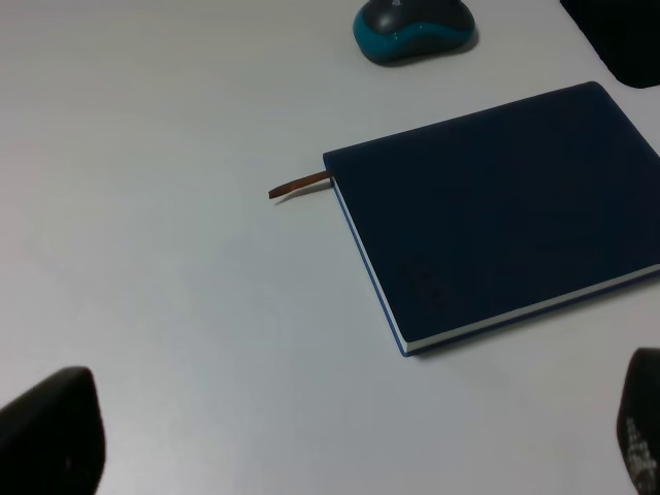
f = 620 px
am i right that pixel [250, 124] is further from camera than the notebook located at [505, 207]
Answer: Yes.
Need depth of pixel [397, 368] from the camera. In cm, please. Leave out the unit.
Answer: 36.6
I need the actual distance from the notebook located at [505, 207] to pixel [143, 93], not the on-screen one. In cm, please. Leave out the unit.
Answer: 28.8
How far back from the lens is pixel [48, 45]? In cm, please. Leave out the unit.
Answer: 51.9
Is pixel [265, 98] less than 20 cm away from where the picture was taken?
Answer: No.
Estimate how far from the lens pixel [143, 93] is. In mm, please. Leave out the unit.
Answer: 490
